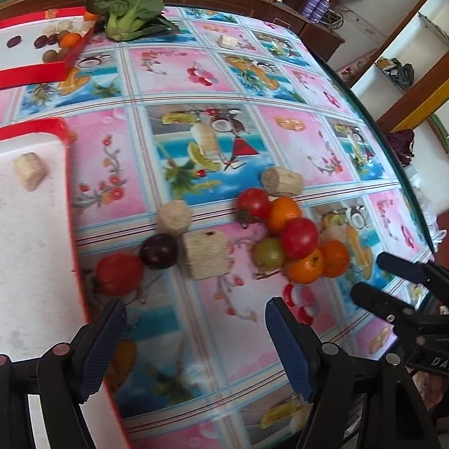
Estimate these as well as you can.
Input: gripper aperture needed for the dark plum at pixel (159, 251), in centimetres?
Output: It measures about 2.7 centimetres.
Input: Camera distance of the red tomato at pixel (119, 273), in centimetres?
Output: Depth: 14.2 centimetres.
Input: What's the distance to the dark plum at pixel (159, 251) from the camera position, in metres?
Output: 0.157 metres, roughly.
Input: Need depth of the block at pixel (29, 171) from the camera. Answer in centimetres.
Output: Around 14.5 centimetres.
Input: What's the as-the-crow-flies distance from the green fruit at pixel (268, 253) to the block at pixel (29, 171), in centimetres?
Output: ~19.8 centimetres
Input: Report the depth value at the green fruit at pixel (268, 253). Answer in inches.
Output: The camera is 7.1 inches from the green fruit at pixel (268, 253).
